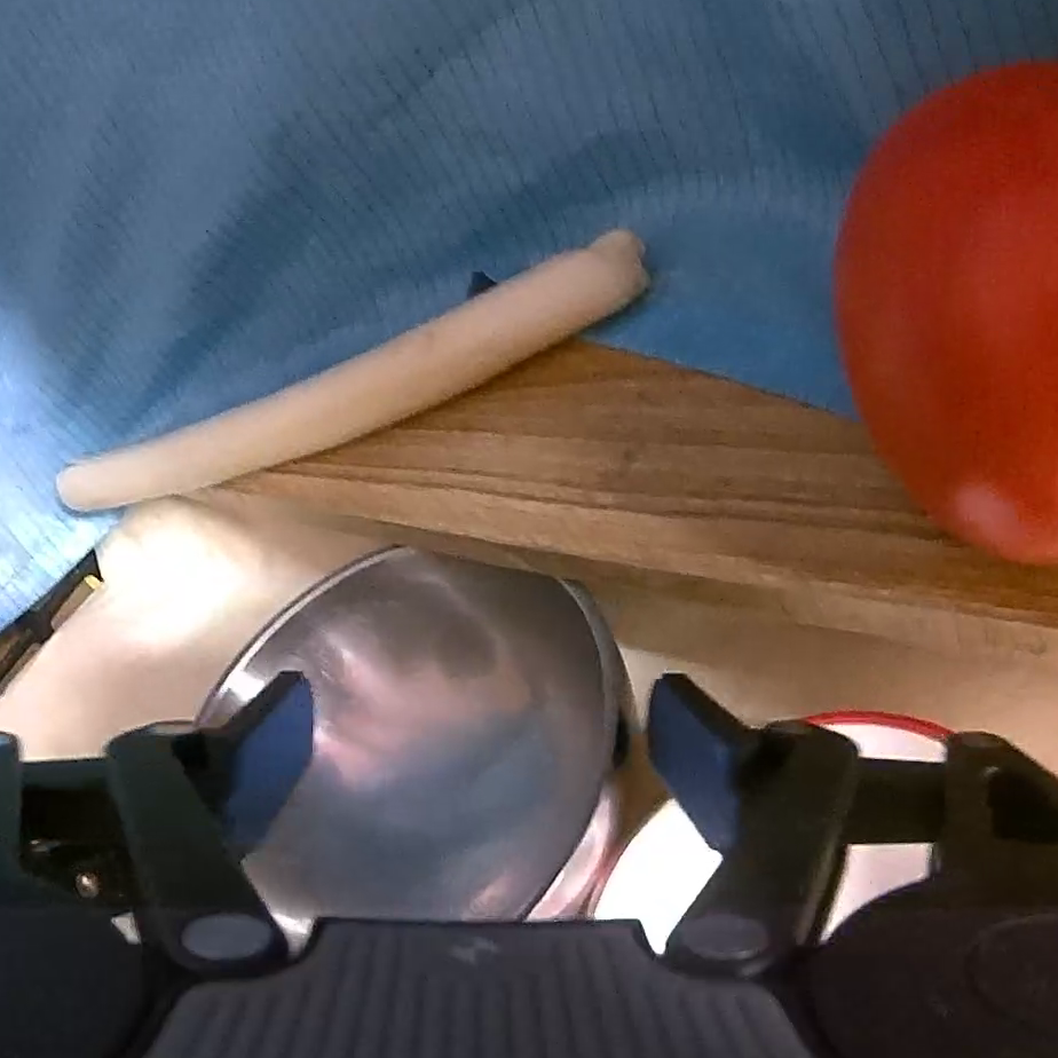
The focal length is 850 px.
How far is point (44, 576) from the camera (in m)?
0.338
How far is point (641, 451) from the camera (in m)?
0.182
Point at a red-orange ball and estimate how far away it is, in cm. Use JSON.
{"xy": [1052, 309], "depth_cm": 8.4}
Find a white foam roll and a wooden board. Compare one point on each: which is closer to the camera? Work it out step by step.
White foam roll: pixel (354, 388), depth ≈ 22.9 cm
Wooden board: pixel (696, 479), depth ≈ 16.8 cm
Compare the depths: 16.8 < 22.9
Closer: wooden board
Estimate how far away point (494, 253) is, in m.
0.235
